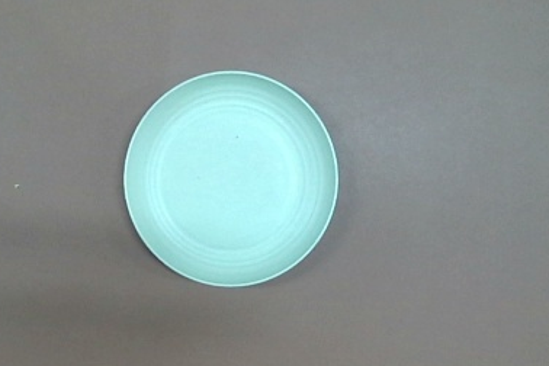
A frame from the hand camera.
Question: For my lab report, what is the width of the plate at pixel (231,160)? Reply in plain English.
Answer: 226 mm, roughly.

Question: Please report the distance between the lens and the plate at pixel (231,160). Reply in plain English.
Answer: I'd estimate 607 mm.

